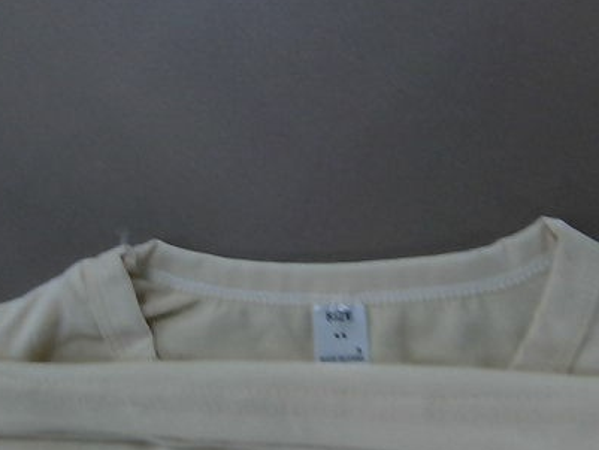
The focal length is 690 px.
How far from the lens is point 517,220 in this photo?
263 mm

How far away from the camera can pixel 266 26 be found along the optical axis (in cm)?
28.1

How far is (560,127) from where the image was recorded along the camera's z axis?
0.263 meters

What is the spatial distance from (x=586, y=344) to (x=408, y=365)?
0.212 ft

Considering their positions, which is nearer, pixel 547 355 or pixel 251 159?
pixel 547 355

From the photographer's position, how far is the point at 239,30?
0.283 m

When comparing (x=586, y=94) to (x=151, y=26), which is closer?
(x=586, y=94)

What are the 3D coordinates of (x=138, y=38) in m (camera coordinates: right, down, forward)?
(-0.069, -0.079, 0.288)

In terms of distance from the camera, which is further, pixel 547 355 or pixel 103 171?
pixel 103 171

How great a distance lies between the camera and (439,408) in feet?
0.859

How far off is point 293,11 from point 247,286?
0.373ft

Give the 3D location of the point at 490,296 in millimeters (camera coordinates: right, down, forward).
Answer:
(72, 27, 262)

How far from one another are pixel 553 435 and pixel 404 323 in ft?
0.215

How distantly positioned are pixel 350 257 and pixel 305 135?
5.2 cm

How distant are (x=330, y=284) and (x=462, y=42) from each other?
10.9 cm

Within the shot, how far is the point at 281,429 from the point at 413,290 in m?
0.073

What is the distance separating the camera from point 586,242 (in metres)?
0.257

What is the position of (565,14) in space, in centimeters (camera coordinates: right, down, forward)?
(10.3, -8.2, 26.5)

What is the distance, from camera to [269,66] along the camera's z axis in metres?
0.280

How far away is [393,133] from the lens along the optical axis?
271 millimetres

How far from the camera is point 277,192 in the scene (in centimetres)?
27.6
